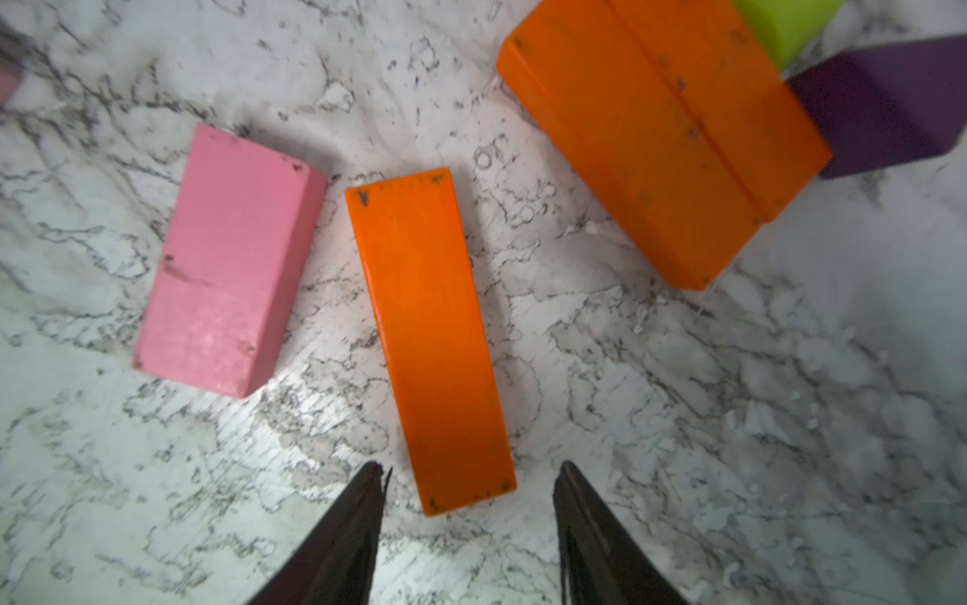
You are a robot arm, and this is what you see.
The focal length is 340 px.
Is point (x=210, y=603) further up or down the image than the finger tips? down
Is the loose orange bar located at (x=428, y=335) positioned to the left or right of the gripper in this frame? left
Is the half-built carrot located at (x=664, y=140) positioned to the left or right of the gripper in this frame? right
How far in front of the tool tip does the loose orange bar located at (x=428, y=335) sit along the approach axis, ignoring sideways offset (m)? 0.018 metres
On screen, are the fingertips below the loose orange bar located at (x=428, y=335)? yes
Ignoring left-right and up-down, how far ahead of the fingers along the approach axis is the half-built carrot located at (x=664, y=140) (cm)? 4.3 centimetres
